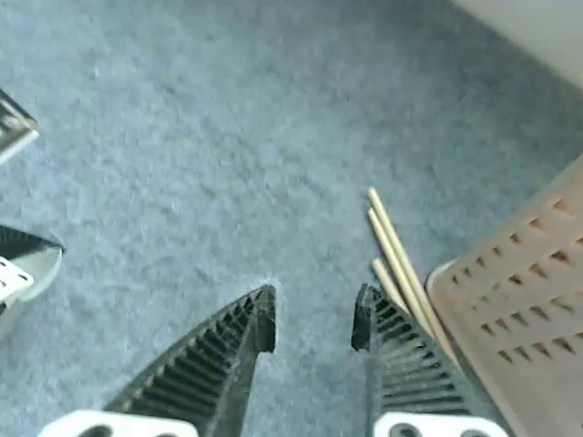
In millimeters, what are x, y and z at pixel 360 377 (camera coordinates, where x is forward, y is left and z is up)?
(238, -33, -91)

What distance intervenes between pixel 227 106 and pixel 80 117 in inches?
4.13

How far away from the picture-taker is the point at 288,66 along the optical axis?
346 mm

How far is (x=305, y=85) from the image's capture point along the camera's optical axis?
339 mm

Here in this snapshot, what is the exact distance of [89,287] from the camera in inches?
9.52

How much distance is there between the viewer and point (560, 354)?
18.0 centimetres

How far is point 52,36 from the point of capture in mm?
331

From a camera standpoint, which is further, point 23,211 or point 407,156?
point 407,156

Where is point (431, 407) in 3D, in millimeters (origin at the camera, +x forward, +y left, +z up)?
(80, -25, -37)

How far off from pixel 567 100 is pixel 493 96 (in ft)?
0.23

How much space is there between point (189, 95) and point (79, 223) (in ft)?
0.42

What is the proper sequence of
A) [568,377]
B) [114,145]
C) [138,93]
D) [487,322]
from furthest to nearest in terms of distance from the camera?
[138,93] → [114,145] → [487,322] → [568,377]

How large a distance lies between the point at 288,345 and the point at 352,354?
39 mm

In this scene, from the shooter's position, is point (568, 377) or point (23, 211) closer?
point (568, 377)

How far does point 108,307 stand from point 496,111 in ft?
1.08

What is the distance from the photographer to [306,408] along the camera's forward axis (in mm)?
227

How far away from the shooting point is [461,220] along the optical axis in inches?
11.60

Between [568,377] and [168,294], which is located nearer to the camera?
[568,377]

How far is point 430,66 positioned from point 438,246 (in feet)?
0.58

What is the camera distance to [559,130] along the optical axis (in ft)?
1.14

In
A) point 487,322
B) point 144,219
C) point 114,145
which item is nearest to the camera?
point 487,322

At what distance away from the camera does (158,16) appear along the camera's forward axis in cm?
35.5

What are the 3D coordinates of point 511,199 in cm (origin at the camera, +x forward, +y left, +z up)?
(30.8, -15.6, 1.4)
